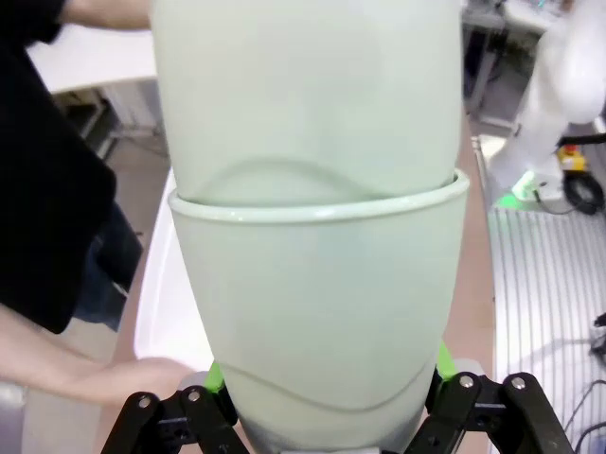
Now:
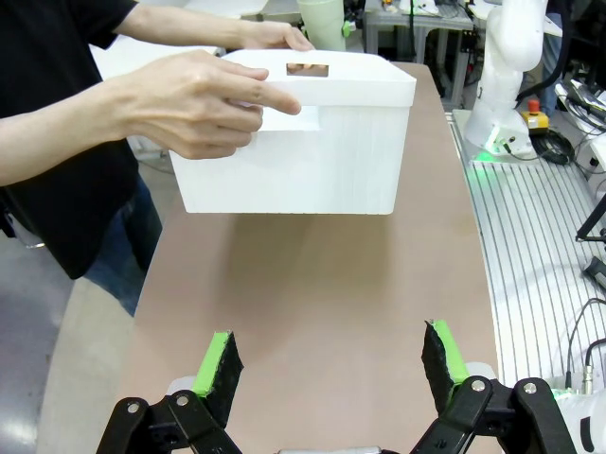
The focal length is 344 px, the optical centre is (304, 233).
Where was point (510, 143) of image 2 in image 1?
[540, 188]
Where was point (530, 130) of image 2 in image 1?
[563, 171]
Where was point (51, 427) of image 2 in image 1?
[36, 418]
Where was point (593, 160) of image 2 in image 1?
out of view
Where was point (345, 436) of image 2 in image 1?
out of view
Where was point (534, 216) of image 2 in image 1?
[553, 280]
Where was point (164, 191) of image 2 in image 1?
[156, 175]
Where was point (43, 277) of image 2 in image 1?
hidden
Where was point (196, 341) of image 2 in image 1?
hidden
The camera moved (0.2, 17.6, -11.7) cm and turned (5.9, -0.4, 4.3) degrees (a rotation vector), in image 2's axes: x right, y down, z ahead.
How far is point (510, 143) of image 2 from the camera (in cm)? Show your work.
Match in image 1: (540, 188)
Lens distortion: too large to triangulate
Depth ≈ 84.6 cm
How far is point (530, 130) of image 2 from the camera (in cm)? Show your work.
Match in image 1: (563, 171)
Lens distortion: too large to triangulate
Depth ≈ 88.8 cm
